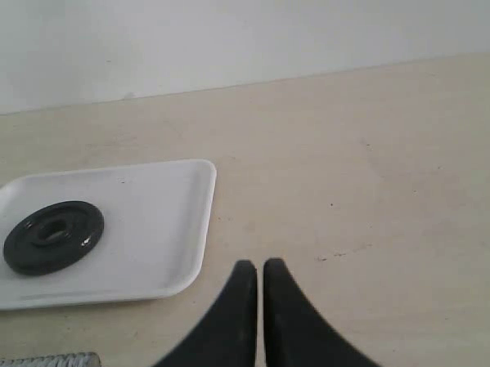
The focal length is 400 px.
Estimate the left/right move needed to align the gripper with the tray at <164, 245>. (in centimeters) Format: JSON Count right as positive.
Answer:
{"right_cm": -8.9}
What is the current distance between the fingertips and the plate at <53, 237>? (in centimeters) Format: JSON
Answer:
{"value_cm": 35.1}
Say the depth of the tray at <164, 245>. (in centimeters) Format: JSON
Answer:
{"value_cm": 37.8}
